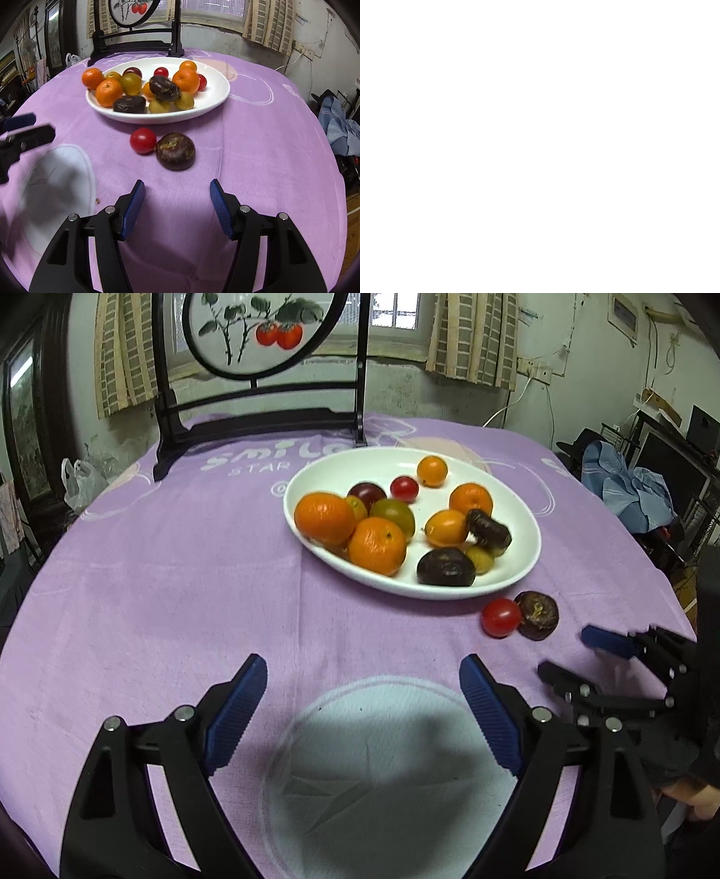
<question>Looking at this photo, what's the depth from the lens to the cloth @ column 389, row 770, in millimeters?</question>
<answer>131 millimetres</answer>
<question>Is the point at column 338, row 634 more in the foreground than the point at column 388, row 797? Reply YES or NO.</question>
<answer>NO</answer>
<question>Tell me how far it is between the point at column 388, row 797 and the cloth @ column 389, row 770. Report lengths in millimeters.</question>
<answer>16 millimetres</answer>
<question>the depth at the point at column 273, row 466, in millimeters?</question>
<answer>338 millimetres</answer>
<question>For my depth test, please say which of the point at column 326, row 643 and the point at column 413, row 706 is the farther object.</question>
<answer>the point at column 326, row 643</answer>
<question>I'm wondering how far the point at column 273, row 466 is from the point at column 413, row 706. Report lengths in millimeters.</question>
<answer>328 millimetres</answer>
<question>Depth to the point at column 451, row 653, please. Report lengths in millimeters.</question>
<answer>183 millimetres</answer>
